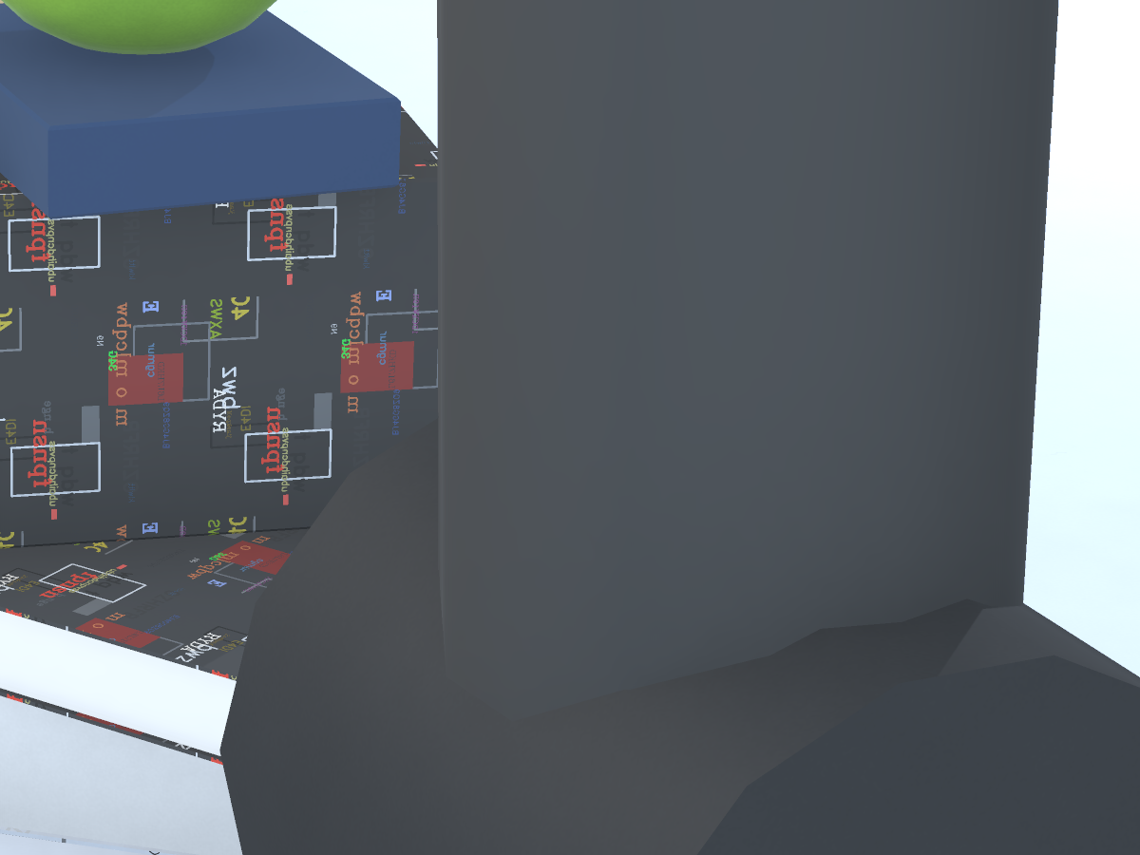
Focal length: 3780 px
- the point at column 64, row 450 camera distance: 844 mm
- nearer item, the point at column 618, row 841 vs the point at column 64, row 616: the point at column 618, row 841
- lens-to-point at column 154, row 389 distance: 845 mm
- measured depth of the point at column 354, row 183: 832 mm
